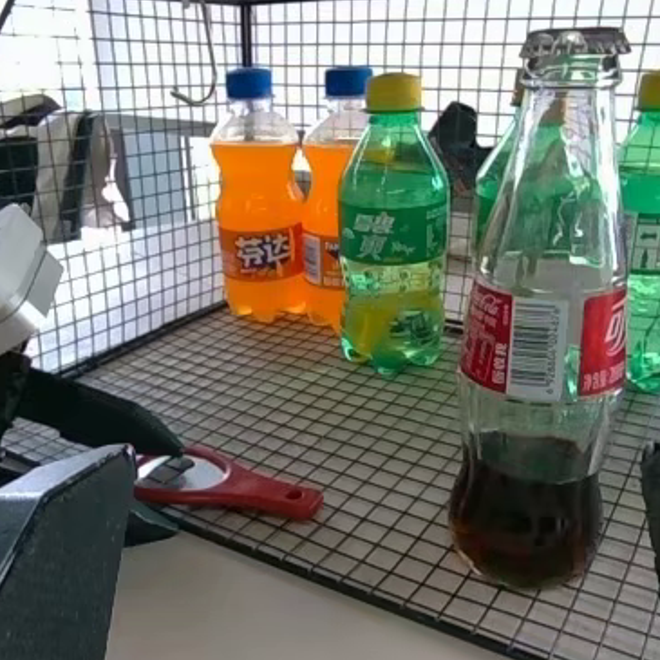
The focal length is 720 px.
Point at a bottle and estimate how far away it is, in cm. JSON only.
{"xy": [543, 355], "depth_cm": 22.3}
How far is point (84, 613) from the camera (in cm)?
8.2
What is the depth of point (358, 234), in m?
0.389
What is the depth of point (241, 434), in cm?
35.7
